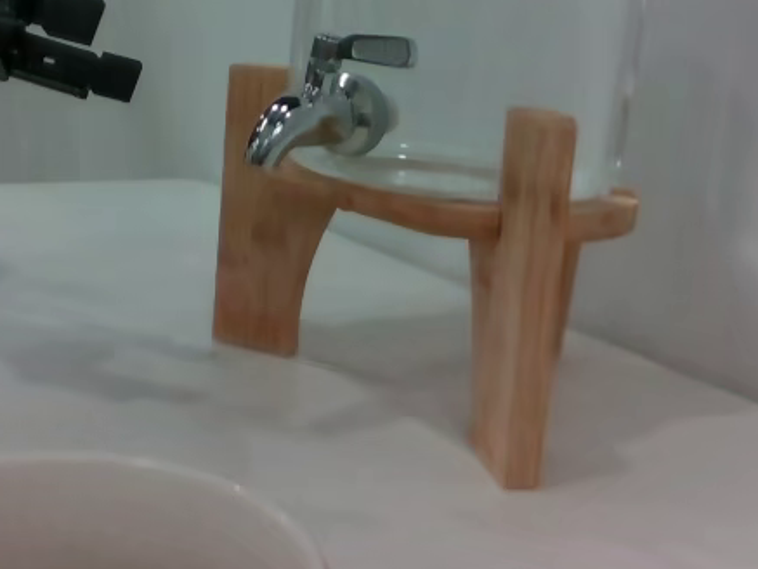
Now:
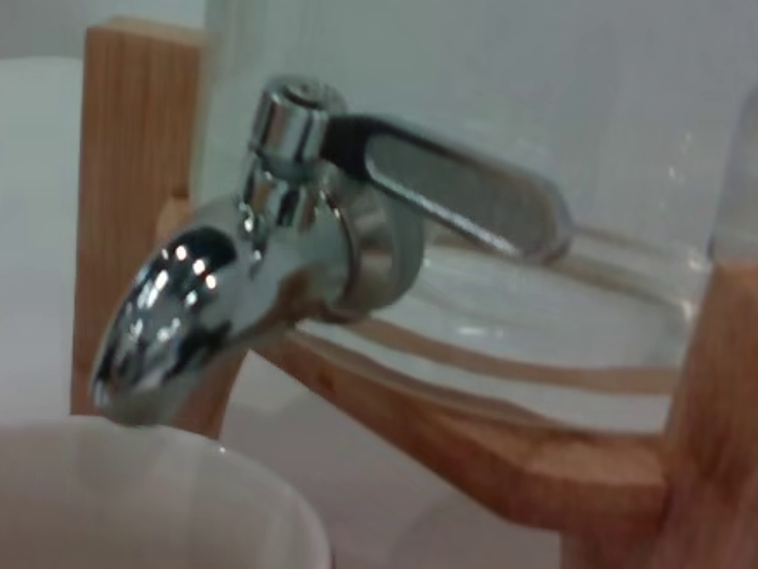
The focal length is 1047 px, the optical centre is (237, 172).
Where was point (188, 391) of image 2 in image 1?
[278, 157]
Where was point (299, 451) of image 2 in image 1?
[347, 339]
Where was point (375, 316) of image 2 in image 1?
[367, 155]
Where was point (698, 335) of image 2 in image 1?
[505, 138]
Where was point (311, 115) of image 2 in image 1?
[332, 41]
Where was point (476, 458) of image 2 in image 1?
[414, 210]
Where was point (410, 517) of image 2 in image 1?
[415, 367]
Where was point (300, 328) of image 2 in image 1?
[334, 170]
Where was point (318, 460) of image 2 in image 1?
[359, 344]
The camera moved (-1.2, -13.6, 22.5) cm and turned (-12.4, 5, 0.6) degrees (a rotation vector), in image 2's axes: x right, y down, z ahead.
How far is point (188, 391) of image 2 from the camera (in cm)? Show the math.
In image 1: (278, 157)
Lens distortion: small
Corrected for the turn = (278, 157) rotated by (12.4, -5, -0.6) degrees = (185, -74)
Shift in y = -74 - 391 = -465 px
Pixels from centre = -74 - 172 = -246 px
Depth = (focal length * move down - pixels from centre * move ahead) / shift = (1047 * (-13.6) - (-246) * 22.5) / (-465) = (-14239.2 - (-5535)) / (-465) = -8704.2 / (-465) = 18.7 cm
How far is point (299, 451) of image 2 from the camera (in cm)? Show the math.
In image 1: (347, 339)
Lens distortion: small
Corrected for the turn = (347, 339) rotated by (12.4, -5, -0.6) degrees = (255, 110)
Shift in y = 110 - 451 = -341 px
Pixels from centre = 110 - 172 = -62 px
Depth = (focal length * move down - pixels from centre * move ahead) / shift = (1047 * (-13.6) - (-62) * 22.5) / (-341) = (-14239.2 - (-1395)) / (-341) = -12844.2 / (-341) = 37.7 cm
